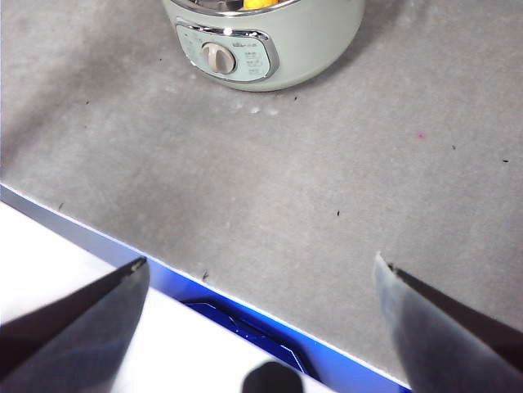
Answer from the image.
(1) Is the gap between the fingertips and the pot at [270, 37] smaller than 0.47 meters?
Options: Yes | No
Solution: Yes
